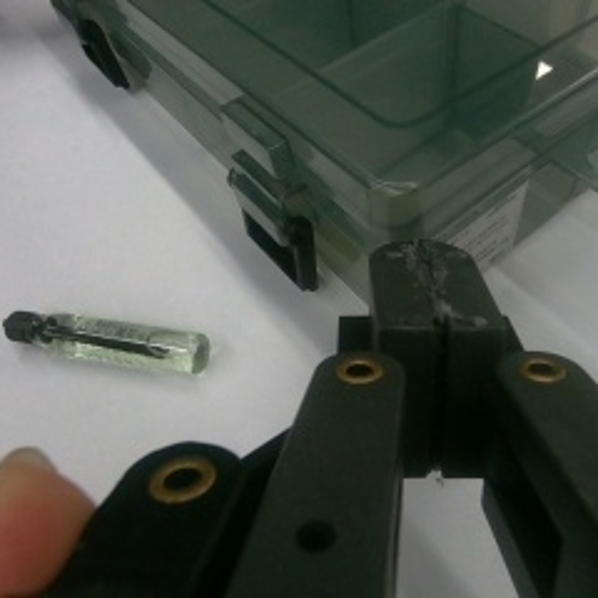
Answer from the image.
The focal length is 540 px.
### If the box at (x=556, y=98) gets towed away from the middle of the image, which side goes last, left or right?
Left.

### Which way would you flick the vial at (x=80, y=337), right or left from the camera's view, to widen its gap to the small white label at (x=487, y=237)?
Left.

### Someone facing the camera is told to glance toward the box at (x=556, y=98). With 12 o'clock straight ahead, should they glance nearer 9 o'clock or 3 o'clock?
9 o'clock.

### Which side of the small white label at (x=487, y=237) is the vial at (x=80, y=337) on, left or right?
Left.

